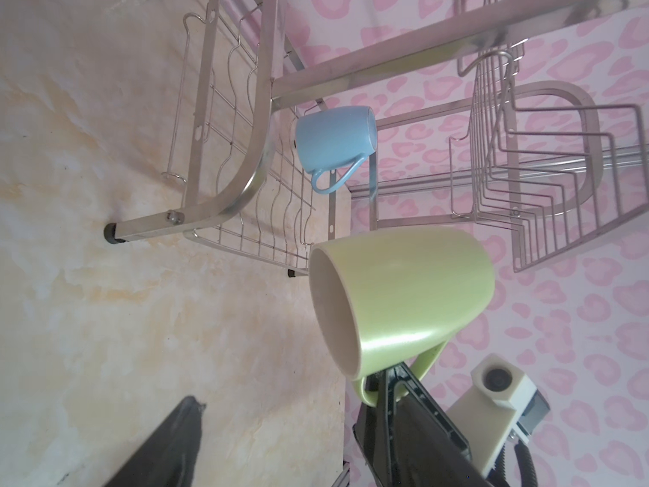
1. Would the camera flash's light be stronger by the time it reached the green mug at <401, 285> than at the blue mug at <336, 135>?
Yes.
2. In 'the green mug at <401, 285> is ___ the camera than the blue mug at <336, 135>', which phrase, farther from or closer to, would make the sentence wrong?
Farther from.
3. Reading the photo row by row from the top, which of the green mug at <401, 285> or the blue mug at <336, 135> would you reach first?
The blue mug.
